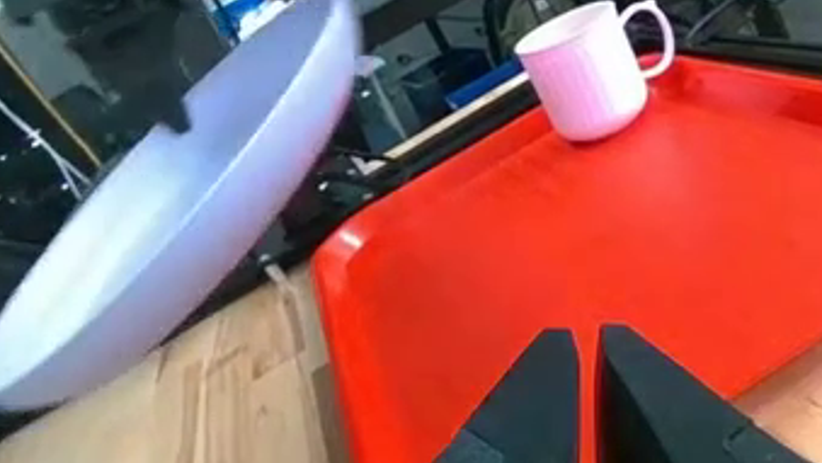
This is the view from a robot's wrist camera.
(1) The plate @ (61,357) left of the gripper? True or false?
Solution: true
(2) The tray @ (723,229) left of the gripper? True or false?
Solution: false
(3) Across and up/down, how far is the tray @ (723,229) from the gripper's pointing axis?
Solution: right 11.4 cm and down 10.6 cm
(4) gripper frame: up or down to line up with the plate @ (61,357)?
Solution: down
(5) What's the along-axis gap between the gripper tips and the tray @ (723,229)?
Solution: 32.7 cm
